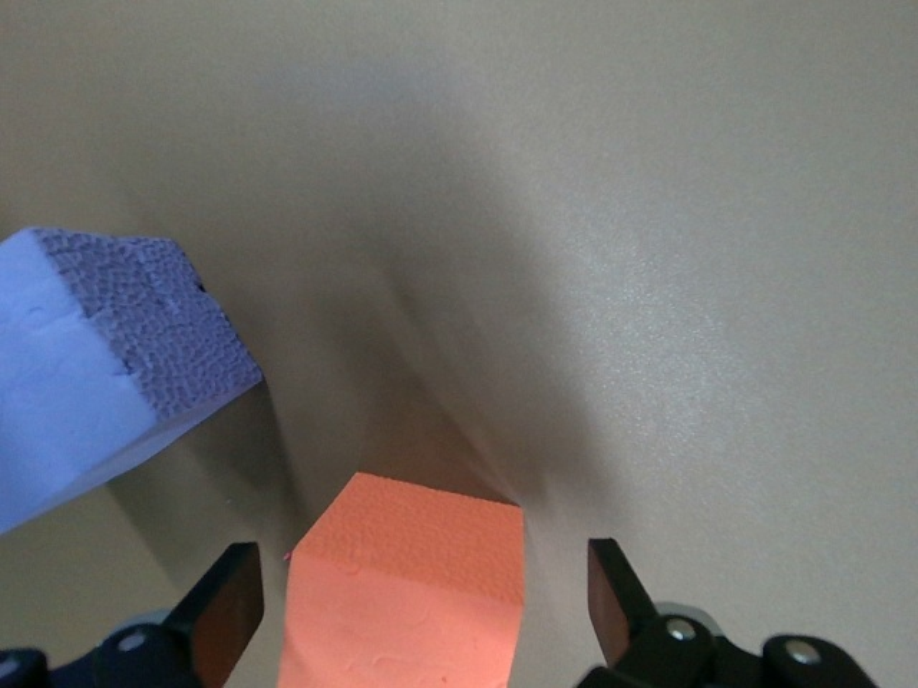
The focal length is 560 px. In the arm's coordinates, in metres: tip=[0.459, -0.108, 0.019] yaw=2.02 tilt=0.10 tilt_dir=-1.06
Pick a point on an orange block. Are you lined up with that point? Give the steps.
Orange block: pixel (405, 594)
Spot straight below the gripper: (425, 548)
Offset right in the picture: about 0.000 m
Offset up in the picture: about 0.005 m (measured parallel to the ground, though from here the point appears below the landing spot)
Picture right, in the arm's axes = (cos(yaw), sin(yaw)) = (cos(2.02), sin(2.02)) = (-0.434, 0.901)
Picture up, in the arm's axes = (-sin(yaw), cos(yaw)) = (-0.901, -0.434)
Move = offset right * picture right + offset up * picture up = 0.000 * (-0.434, 0.901) + 0.005 * (-0.901, -0.434) = (-0.005, -0.002) m
Target = tip + move = (0.459, -0.108) + (-0.005, -0.002) = (0.454, -0.110) m
Distance to move = sqrt((-0.005)^2 + (-0.002)^2) = 0.005 m
Lined up (within 0.02 m)? 0.005 < 0.02, so yes
